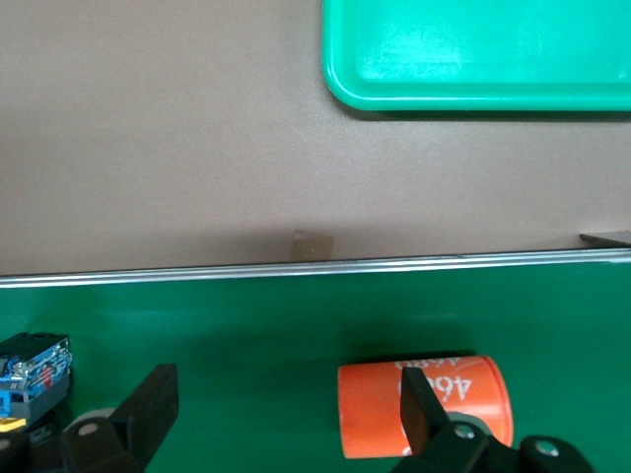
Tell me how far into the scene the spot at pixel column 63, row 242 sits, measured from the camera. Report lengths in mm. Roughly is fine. 293
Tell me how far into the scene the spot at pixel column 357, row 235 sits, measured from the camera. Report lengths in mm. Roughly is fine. 278
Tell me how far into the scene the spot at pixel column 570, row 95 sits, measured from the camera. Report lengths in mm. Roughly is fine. 233
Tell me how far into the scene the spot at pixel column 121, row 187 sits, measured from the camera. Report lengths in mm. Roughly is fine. 283
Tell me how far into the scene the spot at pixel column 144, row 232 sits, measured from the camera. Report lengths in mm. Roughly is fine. 288
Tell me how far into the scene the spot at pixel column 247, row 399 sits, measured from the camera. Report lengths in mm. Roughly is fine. 227
